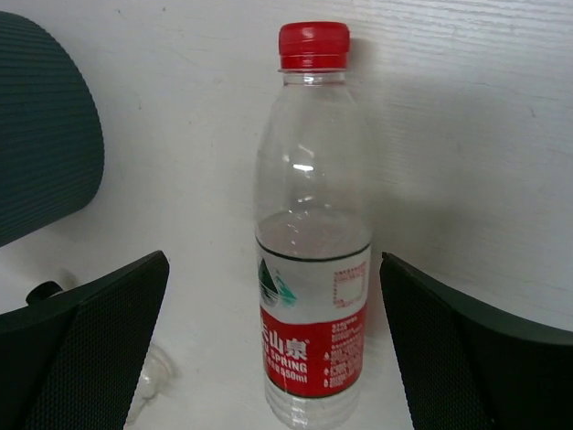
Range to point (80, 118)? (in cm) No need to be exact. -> approx. 26 cm
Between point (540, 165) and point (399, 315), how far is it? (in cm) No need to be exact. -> approx. 11 cm
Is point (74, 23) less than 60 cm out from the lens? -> yes
